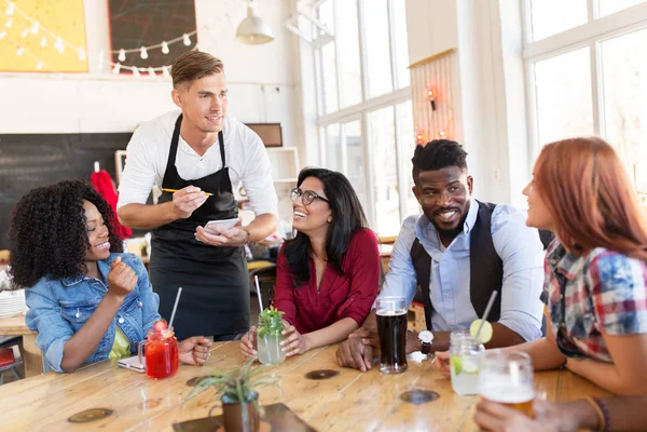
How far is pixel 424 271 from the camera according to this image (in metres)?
2.19

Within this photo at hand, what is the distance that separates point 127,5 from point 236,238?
6.31 meters

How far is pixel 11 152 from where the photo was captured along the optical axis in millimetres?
7273

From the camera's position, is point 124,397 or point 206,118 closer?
point 124,397

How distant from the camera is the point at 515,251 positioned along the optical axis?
2.01 metres

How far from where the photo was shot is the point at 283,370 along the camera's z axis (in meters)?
1.71

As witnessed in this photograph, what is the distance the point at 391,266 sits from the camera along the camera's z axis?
7.44 ft

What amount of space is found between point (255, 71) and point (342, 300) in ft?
22.7

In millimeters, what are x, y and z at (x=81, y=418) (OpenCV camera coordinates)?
(-591, 493, 1434)

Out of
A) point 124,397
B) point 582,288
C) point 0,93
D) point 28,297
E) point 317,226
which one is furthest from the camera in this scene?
point 0,93

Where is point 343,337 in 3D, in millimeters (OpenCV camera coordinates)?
(71, 431, 2090)

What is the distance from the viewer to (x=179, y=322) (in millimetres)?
2750

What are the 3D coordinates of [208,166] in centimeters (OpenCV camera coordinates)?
(-55, -23, 280)

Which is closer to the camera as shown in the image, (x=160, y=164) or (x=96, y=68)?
(x=160, y=164)

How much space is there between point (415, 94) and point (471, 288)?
411 cm

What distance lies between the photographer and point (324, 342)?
6.54ft

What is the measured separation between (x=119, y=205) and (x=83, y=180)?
0.43m

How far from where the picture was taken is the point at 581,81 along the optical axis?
15.1 feet

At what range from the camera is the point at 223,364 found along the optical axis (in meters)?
1.83

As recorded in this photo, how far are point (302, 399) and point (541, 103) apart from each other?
167 inches

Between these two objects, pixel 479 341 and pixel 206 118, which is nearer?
pixel 479 341

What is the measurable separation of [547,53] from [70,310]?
13.8 feet

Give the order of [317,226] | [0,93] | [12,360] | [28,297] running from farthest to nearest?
[0,93], [12,360], [317,226], [28,297]
